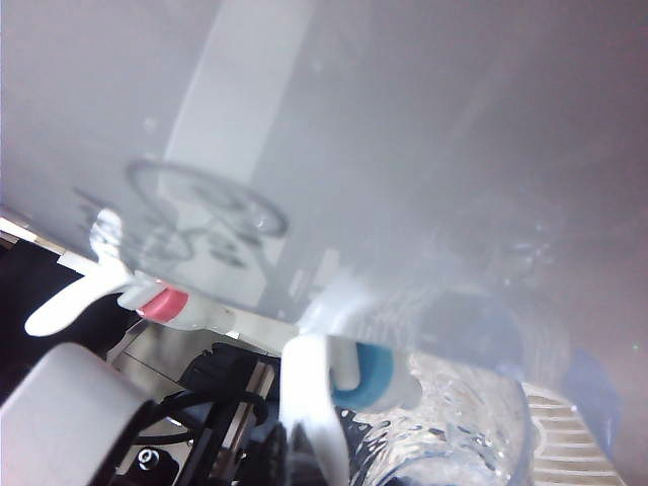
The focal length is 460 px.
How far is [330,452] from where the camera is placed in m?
0.098

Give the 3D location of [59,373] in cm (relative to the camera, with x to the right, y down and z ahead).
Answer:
(-5.4, 2.6, 9.3)

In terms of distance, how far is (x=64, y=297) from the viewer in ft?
0.607

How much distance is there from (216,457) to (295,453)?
98 mm

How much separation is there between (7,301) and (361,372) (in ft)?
2.836

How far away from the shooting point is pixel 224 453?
0.168 metres

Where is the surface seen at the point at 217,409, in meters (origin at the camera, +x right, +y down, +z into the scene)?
(-0.044, 0.065, 0.179)

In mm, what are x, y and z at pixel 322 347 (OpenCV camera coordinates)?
(-2, 26, 114)

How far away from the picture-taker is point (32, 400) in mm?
87

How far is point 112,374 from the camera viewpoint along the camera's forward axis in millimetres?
100

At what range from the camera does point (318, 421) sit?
102mm

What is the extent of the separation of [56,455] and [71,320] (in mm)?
111

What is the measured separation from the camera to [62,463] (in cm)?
8.4

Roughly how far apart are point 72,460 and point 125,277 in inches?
4.04

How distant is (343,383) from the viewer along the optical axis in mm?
122

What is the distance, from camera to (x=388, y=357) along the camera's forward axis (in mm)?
131
